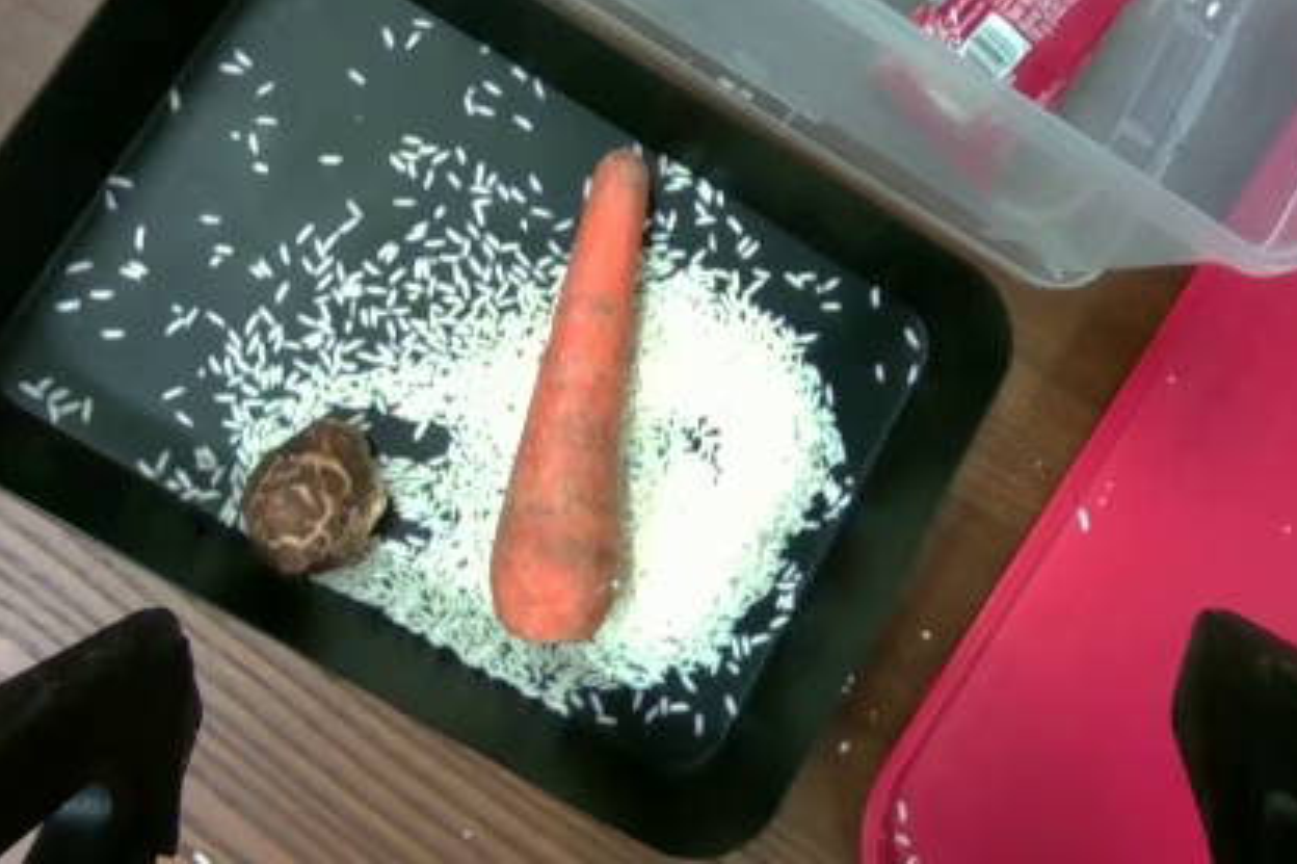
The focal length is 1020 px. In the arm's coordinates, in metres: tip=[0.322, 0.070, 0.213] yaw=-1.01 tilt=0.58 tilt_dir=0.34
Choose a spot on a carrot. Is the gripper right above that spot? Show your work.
Carrot: at (556, 553)
Going straight down, the gripper lands at: (591, 501)
Gap right in the image ≈ -0.010 m
Gap up in the image ≈ -0.014 m
Image right, in the arm's axes = (cos(yaw), sin(yaw)) = (cos(-1.01), sin(-1.01)) = (0.532, -0.847)
Image up, in the arm's axes = (-sin(yaw), cos(yaw)) = (0.847, 0.532)
Move = gap right × image right + gap up × image up = -0.010 × (0.532, -0.847) + (-0.014) × (0.847, 0.532) = (-0.017, 0.001) m
Goal = tip + move = (0.322, 0.070) + (-0.017, 0.001) = (0.305, 0.071) m
Length of the move = √((-0.017)² + 0.001²) = 0.017 m
Lined up (within 0.02 m)? 0.017 < 0.02, so yes
